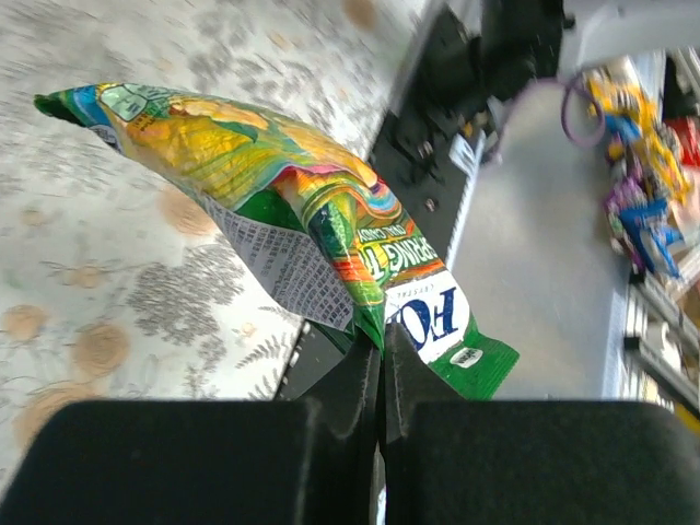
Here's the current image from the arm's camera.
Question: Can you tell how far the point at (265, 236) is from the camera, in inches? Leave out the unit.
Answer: 5.1

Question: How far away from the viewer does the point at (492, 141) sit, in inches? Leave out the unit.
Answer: 21.1

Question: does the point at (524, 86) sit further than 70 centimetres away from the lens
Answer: No.

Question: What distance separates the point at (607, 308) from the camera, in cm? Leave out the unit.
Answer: 65.7

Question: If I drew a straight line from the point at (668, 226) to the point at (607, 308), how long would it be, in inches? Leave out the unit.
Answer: 7.5

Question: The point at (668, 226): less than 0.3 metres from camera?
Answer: No.

